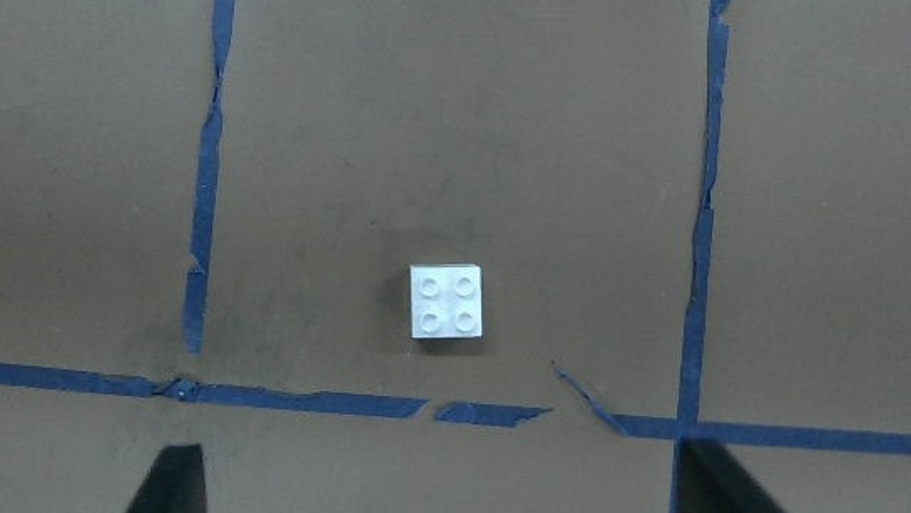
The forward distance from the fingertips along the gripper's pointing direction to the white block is 189 mm.
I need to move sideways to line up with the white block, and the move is 17 mm to the right.
